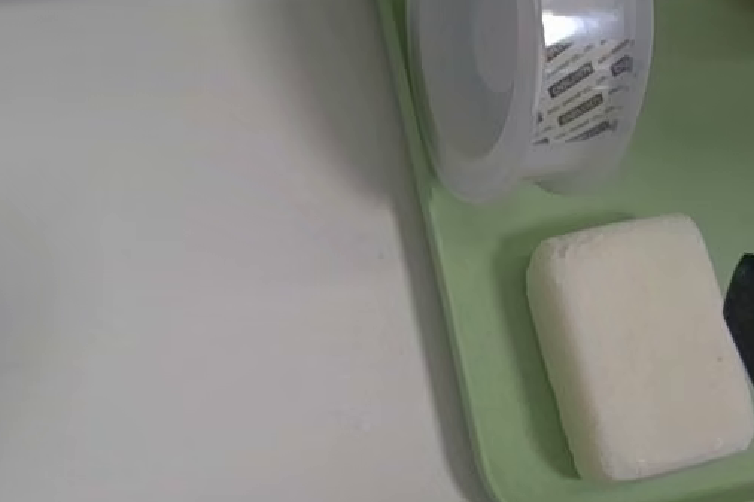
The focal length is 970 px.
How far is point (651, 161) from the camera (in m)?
0.364
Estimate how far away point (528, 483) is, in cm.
33.4
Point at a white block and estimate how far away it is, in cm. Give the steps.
Pixel: (626, 298)
Edge pixels: (605, 226), (673, 469)
Size in pixels = sqrt((673 - 605)^2 + (469 - 226)^2) = 252 px
True size ≈ 8.3 cm
Distance = focal length * true size / size in pixels = 970 * 8.3 / 252 = 31.9 cm
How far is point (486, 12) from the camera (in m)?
0.290
